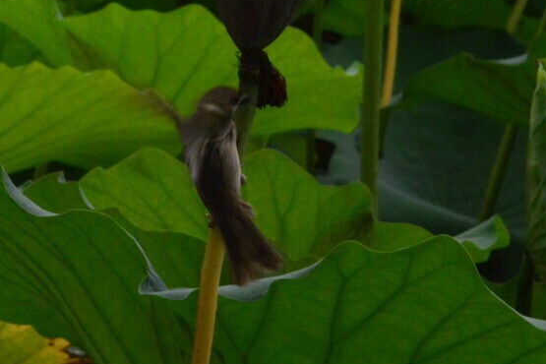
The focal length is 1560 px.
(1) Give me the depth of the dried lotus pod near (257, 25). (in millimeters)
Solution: 1196
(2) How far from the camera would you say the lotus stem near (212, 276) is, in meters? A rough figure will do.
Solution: 1.24
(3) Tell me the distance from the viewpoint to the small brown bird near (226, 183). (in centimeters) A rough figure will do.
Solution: 118
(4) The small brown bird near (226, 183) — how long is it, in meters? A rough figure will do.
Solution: 0.14
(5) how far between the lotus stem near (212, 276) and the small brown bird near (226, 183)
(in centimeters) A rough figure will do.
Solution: 10
